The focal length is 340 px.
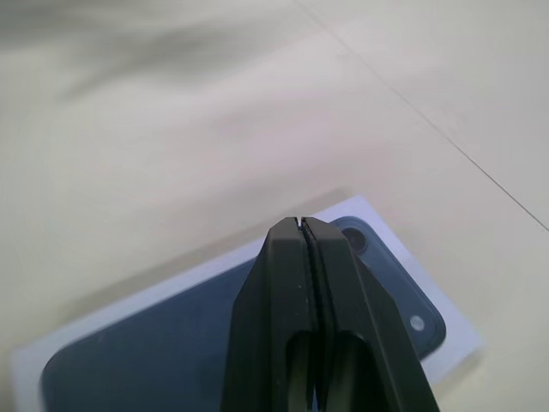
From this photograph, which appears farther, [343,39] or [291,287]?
[343,39]

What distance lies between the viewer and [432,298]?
0.168 metres

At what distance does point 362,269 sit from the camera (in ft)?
0.235

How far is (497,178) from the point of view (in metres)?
0.241

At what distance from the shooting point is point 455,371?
0.153 metres

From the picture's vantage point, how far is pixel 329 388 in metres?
0.063

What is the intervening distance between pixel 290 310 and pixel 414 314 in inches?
4.88

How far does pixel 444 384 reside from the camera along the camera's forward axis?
0.488 feet

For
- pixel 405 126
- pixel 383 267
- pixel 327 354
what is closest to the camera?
pixel 327 354

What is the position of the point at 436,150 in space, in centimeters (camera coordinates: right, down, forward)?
(12.5, -4.1, 25.3)

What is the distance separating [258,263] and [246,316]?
0.53 inches

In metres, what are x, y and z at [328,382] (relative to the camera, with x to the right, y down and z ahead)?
(0.011, 0.033, 0.062)

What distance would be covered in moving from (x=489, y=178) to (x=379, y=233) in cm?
11.5

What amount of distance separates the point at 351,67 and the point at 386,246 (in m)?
0.196

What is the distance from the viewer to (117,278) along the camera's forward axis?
171 millimetres

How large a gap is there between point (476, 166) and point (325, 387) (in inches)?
9.47

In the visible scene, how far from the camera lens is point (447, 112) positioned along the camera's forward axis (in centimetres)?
28.0

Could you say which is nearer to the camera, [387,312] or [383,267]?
[387,312]

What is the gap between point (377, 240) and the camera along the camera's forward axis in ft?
0.613

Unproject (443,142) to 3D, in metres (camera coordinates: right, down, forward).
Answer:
(0.133, -0.049, 0.259)

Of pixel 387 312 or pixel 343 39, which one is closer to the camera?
pixel 387 312

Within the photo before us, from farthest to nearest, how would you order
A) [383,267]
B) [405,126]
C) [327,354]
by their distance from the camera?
[405,126]
[383,267]
[327,354]

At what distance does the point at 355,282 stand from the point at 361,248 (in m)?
0.119
